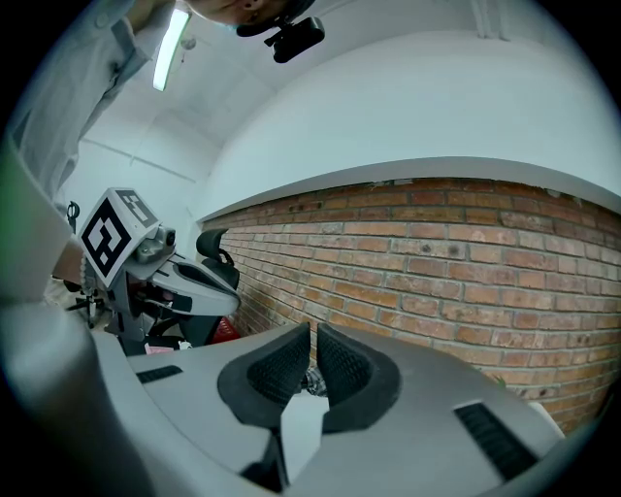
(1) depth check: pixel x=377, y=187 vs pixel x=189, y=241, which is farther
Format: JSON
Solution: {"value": "pixel x=189, y=241"}
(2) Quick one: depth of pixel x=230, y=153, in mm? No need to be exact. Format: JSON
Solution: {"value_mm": 1583}
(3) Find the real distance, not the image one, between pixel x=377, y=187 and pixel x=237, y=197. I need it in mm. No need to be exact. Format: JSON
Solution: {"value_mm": 979}
